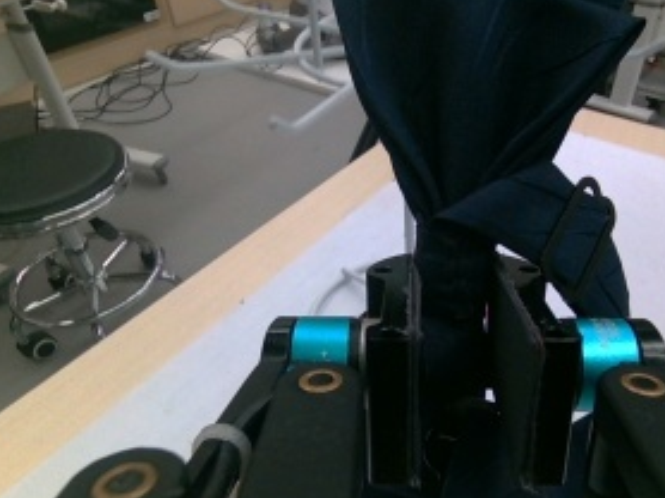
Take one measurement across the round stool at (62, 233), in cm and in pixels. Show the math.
True size: about 40.7 cm
Edges: (7, 139), (110, 315)
Apparent size = sqrt((110 - 7)^2 + (315 - 139)^2) = 204 px
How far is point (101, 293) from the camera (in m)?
1.207
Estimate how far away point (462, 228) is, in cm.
9.6
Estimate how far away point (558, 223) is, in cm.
9.6
